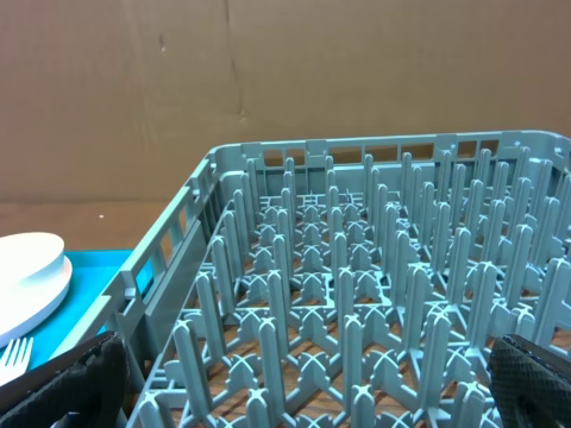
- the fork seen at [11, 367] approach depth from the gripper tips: 16.3 centimeters
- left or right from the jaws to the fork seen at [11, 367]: left
